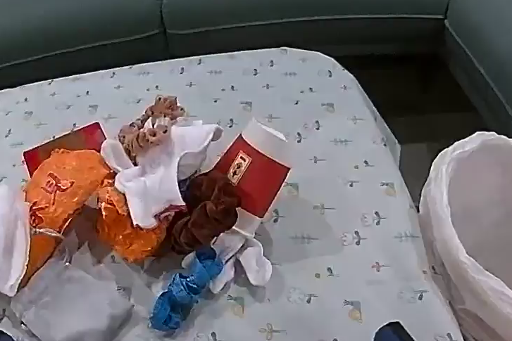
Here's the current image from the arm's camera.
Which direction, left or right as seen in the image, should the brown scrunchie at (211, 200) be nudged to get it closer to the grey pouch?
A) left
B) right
A

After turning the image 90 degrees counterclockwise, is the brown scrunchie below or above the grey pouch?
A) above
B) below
A

